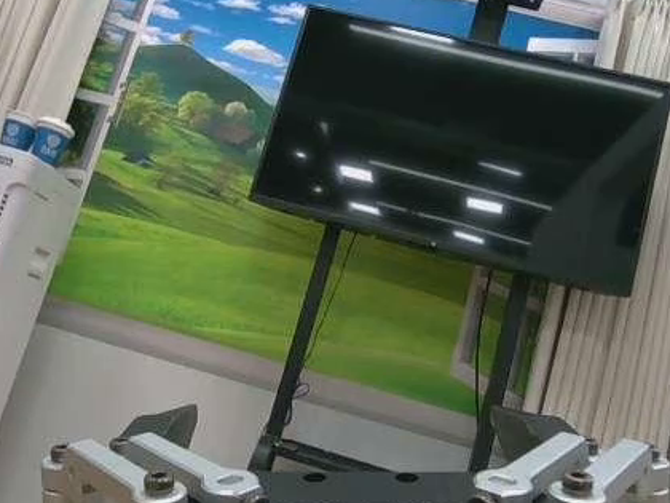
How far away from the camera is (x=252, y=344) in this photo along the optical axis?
1.731m

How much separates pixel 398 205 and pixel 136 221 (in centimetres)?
77.6

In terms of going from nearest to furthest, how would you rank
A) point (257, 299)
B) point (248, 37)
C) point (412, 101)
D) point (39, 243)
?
point (39, 243), point (412, 101), point (257, 299), point (248, 37)

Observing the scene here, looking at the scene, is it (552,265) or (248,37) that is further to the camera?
(248,37)

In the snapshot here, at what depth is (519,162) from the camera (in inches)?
61.44

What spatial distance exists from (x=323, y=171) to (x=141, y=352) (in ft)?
2.364

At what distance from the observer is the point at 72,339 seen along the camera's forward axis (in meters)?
1.738

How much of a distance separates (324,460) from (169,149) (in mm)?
1004

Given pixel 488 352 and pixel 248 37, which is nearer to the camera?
pixel 488 352

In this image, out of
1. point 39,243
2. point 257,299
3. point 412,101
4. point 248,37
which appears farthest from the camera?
point 248,37

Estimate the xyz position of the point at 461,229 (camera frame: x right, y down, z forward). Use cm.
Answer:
(30.7, -5.3, 153.4)

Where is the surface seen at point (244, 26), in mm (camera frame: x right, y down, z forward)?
(-276, -688, 1928)

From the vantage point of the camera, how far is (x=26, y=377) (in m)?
1.714

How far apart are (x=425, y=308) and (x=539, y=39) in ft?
2.939

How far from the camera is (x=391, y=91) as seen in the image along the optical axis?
5.282 feet

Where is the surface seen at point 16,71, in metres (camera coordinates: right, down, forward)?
(-0.903, -0.512, 1.755)

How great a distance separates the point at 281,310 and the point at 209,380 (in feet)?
0.911

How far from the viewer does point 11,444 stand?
168.1 cm

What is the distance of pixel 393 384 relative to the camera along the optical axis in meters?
1.707

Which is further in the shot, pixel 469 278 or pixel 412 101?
pixel 469 278

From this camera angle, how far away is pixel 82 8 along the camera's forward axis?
182.1 cm

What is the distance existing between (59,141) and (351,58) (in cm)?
75.2

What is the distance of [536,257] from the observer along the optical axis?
59.57 inches
